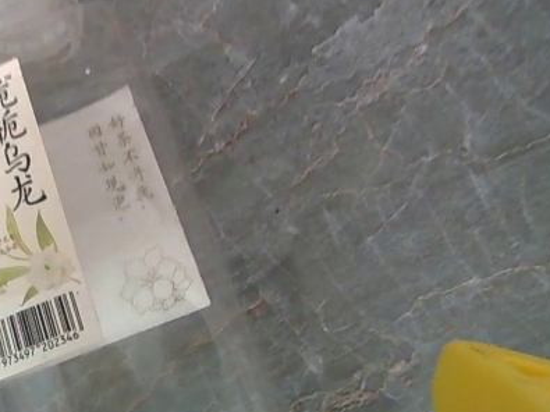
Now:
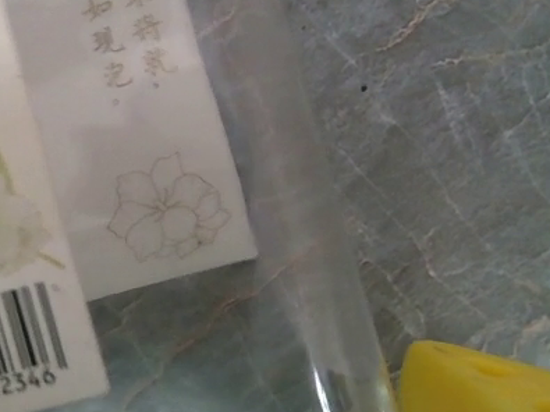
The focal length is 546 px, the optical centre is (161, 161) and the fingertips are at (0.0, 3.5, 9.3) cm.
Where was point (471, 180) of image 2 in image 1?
[347, 268]
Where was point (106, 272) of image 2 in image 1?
[120, 322]
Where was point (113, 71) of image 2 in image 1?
[118, 200]
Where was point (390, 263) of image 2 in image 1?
[297, 322]
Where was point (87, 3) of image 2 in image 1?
[101, 164]
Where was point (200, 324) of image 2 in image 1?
[176, 359]
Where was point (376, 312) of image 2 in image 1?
[289, 355]
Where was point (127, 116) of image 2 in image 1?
[128, 226]
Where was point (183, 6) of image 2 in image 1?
[154, 160]
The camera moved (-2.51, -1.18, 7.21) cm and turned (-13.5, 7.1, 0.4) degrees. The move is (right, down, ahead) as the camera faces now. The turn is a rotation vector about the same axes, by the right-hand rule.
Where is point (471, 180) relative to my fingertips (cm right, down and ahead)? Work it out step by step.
Same point in image 1: (347, 268)
Lens distortion: small
Corrected for the turn = (347, 268) rotated by (13.5, -7.1, -0.4) degrees = (272, 135)
Shift in x = 272 - 471 = -199 px
Pixels from centre = 272 - 161 = 111 px
Depth = (focal length * move right - pixels from centre * move ahead) / shift = (546 * (-2.51) - 111 * 7.21) / (-199) = (-1370.46 - 800.31) / (-199) = -2170.77 / (-199) = 10.9 cm
Right of the camera = (x - centre x) * depth / focal length = (471 - 161) * 10.9 / 546 = 6.2 cm
Down from the camera = (y - centre y) * depth / focal length = (180 - 161) * 10.9 / 546 = 0.4 cm
From the fingertips = (right, down, depth) - fingertips = (6.2, 0.4, 10.9) - (0.0, 3.5, 9.3) = (6.2, -3.1, 1.6) cm
If I closed now, would that point be between the fingertips? no
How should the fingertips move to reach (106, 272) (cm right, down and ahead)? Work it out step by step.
Same point in image 1: (120, 322)
Lens distortion: small
Corrected for the turn = (120, 322) rotated by (13.5, -7.1, -0.4) degrees = (54, 191)
Shift in y = 191 - 272 = -81 px
Pixels from centre = 191 - 161 = 30 px
Depth = (focal length * move down - pixels from centre * move ahead) / shift = (546 * (-1.18) - 30 * 7.21) / (-81) = (-644.28 - 216.3) / (-81) = -860.58 / (-81) = 10.6 cm
Right of the camera = (x - centre x) * depth / focal length = (106 - 161) * 10.6 / 546 = -1.1 cm
Down from the camera = (y - centre y) * depth / focal length = (272 - 161) * 10.6 / 546 = 2.2 cm
From the fingertips = (right, down, depth) - fingertips = (-1.1, 2.2, 10.6) - (0.0, 3.5, 9.3) = (-1.1, -1.3, 1.3) cm
If I closed now, would that point be between the fingertips? no
